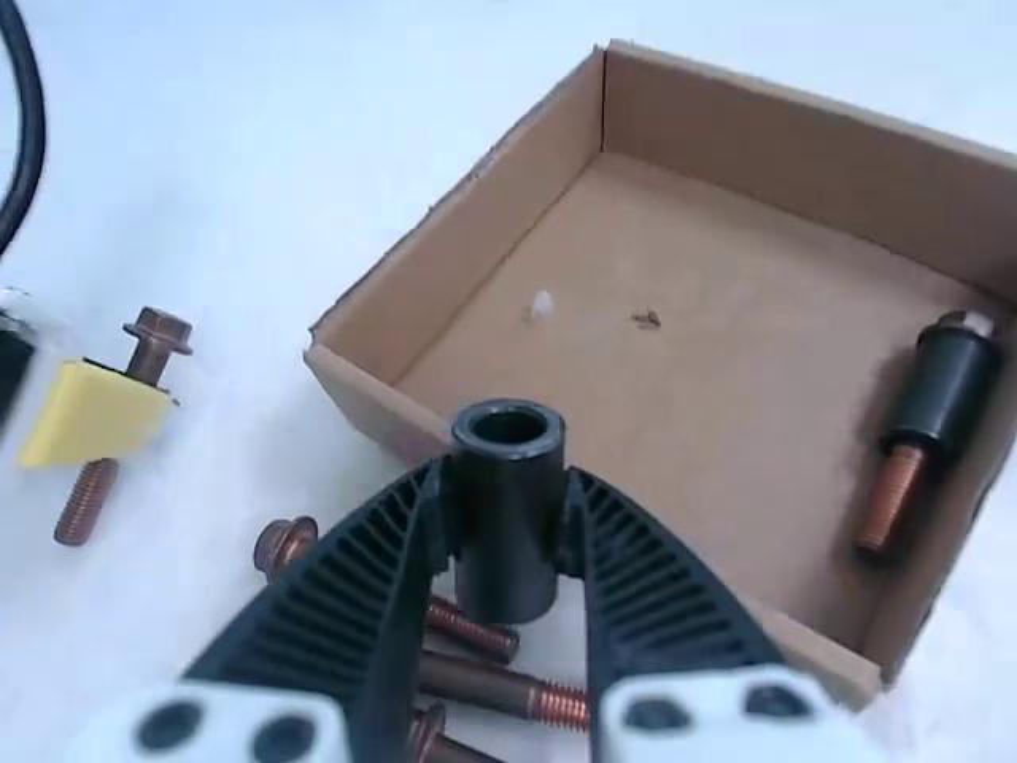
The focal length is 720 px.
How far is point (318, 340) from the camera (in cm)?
19.2
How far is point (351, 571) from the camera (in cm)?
10.0
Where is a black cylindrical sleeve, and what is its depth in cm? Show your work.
Location: (510, 558)
Opposite edges: (504, 399), (517, 626)
Apparent span = √((517 - 504)² + (626 - 399)²) = 227 px
Actual span ≈ 4.0 cm
Distance from the camera = focal length · actual span / apparent span = 720 · 4.0 / 227 = 12.7 cm
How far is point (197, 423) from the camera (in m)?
0.247
